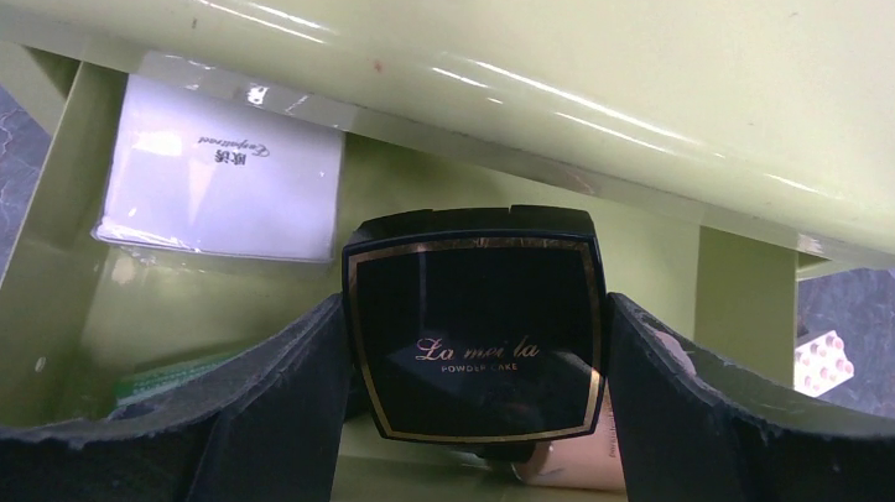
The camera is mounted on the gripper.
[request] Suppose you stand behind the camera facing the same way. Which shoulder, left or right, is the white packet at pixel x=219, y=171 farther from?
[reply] Right
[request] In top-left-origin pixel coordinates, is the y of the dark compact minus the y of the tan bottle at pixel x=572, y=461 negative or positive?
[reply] Negative
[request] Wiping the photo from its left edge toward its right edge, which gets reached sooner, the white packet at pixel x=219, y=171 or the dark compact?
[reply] The white packet
